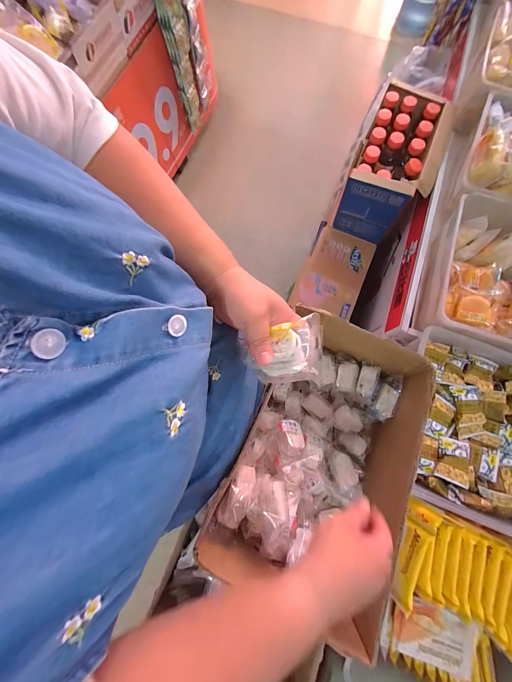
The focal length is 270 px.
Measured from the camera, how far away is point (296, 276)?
2.863ft

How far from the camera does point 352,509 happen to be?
1.081 feet

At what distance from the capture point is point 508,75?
0.55 metres

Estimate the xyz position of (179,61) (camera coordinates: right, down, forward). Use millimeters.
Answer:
(-321, -1185, 1043)

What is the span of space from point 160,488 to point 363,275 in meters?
0.82

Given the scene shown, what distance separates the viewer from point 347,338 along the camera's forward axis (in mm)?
479

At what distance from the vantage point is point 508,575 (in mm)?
414

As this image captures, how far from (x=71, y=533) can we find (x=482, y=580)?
0.58 metres

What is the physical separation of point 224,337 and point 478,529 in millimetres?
503

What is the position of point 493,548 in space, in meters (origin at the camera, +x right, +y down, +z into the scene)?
(0.370, 0.318, 0.423)

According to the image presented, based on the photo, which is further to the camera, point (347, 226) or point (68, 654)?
point (347, 226)

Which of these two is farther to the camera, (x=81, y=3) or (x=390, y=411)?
(x=81, y=3)

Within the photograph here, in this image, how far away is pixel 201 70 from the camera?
3.876 ft

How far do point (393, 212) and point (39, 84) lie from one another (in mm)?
768

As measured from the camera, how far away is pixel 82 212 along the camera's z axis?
0.17 m

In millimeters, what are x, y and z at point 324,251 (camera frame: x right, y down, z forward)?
(225, -299, 841)

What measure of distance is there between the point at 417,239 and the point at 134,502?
79.3 centimetres

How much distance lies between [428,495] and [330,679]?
369 mm

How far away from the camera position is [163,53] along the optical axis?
3.344ft

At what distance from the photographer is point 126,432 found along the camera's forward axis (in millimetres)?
164

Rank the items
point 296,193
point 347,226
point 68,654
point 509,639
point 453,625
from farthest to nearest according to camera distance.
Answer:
1. point 296,193
2. point 347,226
3. point 453,625
4. point 509,639
5. point 68,654

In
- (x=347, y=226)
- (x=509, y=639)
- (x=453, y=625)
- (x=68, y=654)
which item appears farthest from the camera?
(x=347, y=226)
